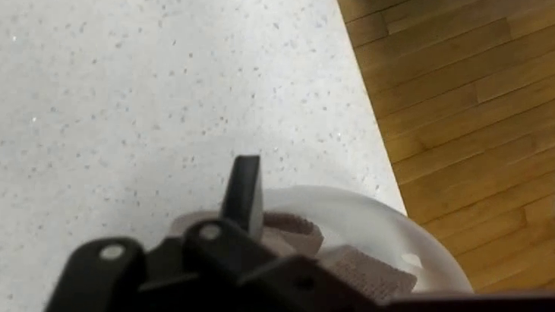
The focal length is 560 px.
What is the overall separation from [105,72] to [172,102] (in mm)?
42

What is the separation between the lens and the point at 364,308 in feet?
0.286

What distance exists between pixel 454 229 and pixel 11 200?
1138 millimetres

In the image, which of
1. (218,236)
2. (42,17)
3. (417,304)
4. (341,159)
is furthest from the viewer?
(341,159)

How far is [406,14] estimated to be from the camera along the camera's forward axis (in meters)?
1.166

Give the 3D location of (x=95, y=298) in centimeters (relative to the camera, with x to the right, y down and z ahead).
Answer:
(-3.1, 2.4, 9.8)

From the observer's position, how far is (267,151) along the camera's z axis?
1.158 ft

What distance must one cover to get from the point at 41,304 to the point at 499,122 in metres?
1.116

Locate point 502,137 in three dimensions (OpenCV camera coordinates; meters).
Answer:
(0.521, -0.042, 1.262)

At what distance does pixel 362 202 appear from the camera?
0.934 feet

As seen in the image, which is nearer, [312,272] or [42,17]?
[312,272]

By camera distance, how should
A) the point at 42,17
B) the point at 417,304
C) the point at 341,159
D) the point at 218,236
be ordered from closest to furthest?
the point at 417,304 < the point at 218,236 < the point at 42,17 < the point at 341,159

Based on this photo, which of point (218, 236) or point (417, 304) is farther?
point (218, 236)

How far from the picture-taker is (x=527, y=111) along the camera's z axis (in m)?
1.250

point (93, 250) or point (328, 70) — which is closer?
point (93, 250)

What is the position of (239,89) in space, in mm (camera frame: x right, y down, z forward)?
(-23, -41, 340)

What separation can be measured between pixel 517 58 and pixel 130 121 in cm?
109.6

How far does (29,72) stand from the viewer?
32.4 cm

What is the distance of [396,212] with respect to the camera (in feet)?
0.947

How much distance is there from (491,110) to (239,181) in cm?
121.3

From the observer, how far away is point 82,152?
34.0cm

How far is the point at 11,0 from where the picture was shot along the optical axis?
313 millimetres
